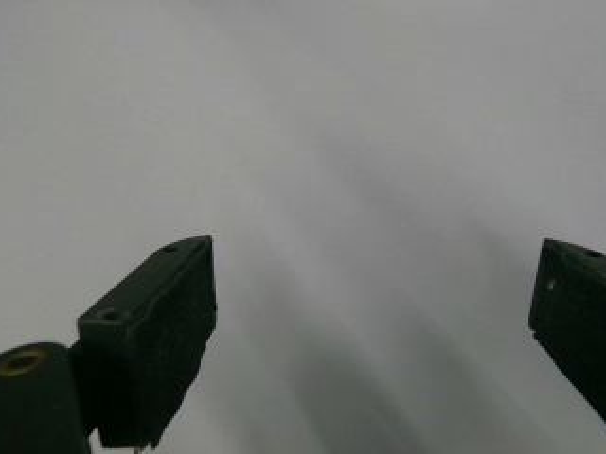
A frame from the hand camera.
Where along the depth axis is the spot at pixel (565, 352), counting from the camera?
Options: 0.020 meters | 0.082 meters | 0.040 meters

0.082 meters

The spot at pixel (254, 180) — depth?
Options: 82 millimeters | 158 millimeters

158 millimeters

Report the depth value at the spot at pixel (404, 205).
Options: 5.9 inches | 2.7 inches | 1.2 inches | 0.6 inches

5.9 inches

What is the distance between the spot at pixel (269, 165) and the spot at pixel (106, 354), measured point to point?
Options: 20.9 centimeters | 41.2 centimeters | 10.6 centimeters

10.6 centimeters

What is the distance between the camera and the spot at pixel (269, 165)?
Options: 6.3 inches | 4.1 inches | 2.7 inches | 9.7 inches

6.3 inches

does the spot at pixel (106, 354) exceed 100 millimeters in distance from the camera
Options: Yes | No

No

